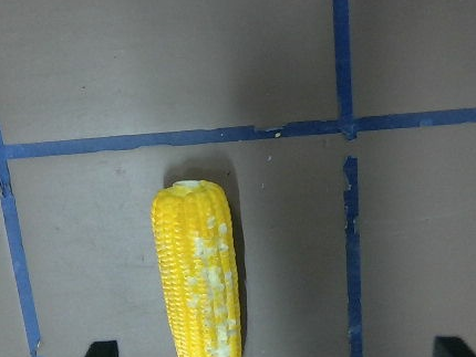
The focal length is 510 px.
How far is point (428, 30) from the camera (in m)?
0.335
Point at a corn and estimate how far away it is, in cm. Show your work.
Position in the image: (190, 216)
Opposite edges: (166, 309), (238, 297)
Size in pixels = √((238 - 166)² + (309 - 297)²) = 73 px
Real size ≈ 4.8 cm
Distance = focal length · real size / size in pixels = 510 · 4.8 / 73 = 33.5 cm
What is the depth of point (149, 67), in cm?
33.9
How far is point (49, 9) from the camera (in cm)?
32.9
